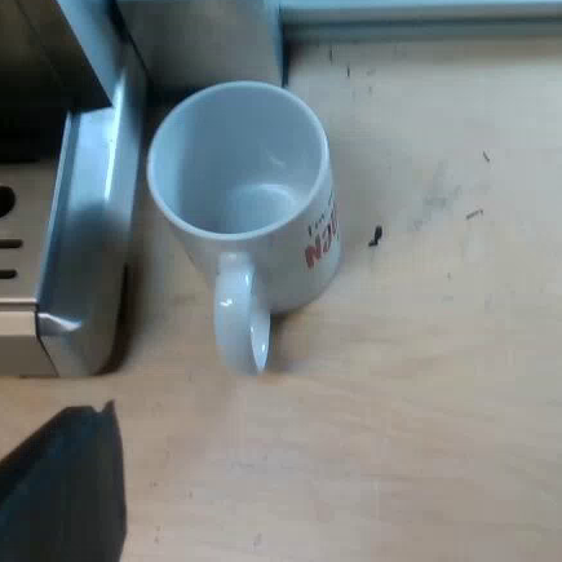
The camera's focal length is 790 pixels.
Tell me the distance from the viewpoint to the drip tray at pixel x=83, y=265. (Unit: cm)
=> 38.2
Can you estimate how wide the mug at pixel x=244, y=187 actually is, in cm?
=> 7.2
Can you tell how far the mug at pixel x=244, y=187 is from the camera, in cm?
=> 42.9
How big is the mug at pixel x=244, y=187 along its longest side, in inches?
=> 4.8
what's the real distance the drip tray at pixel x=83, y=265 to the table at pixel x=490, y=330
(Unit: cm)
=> 20.6
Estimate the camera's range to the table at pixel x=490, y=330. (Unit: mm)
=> 408
